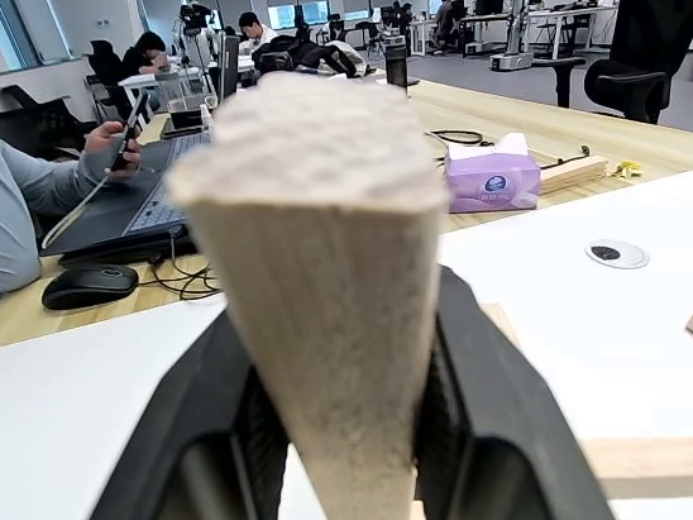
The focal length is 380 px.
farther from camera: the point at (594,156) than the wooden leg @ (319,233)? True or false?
true

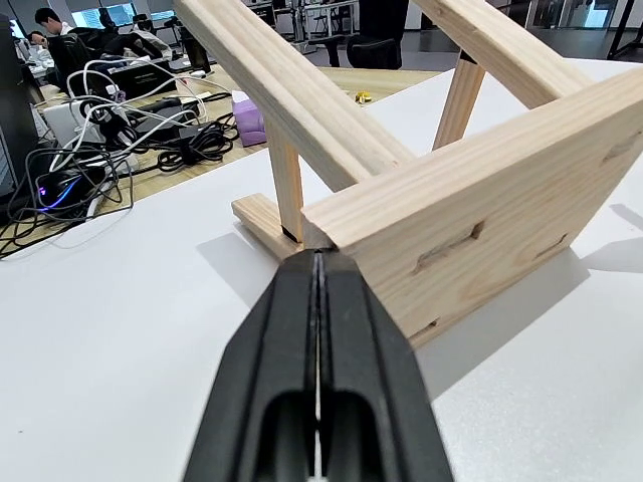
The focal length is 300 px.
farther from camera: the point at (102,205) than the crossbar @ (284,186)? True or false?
true

